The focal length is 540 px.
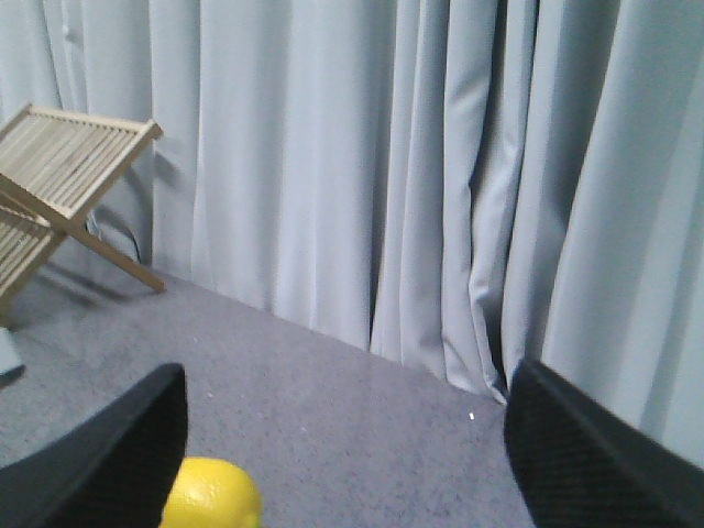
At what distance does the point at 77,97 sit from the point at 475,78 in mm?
808

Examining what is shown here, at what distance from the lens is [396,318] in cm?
71.6

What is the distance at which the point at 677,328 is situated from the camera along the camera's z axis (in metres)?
0.558

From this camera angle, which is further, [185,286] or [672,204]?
[185,286]

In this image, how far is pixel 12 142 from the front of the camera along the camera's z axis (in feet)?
3.491

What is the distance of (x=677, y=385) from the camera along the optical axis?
1.861 feet

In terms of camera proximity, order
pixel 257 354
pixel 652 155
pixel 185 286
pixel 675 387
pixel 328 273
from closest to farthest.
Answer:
pixel 652 155 < pixel 675 387 < pixel 257 354 < pixel 328 273 < pixel 185 286

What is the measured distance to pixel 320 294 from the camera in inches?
31.28

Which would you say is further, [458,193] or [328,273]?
[328,273]

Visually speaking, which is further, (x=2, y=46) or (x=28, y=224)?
(x=2, y=46)

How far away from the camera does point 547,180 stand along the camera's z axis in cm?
55.8

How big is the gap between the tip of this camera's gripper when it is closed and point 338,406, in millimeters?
526

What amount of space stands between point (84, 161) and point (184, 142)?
17.3 cm

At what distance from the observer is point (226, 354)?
725 mm

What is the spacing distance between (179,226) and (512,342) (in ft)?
1.997

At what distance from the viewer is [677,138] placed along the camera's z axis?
1.712 feet

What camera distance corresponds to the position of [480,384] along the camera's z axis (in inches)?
26.09

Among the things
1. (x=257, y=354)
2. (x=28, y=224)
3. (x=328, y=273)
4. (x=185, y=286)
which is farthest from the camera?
(x=185, y=286)

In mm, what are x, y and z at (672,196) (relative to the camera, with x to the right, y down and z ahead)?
(312, -55, 536)

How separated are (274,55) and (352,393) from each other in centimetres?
49.0

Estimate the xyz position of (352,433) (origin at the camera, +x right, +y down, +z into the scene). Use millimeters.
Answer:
(-4, 192, 573)

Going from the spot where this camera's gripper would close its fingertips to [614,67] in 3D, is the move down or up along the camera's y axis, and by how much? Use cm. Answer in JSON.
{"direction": "up", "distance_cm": 20.4}

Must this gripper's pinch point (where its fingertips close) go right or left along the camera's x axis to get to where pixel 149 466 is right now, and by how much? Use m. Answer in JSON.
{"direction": "left", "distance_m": 0.036}

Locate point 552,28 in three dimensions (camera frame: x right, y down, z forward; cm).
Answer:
(19.0, -21.6, 52.4)

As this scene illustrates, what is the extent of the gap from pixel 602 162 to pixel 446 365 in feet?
1.034

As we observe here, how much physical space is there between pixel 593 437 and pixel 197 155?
884 millimetres

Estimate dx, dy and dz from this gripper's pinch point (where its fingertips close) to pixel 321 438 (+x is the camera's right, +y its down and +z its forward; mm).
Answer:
(-36, 161, 444)
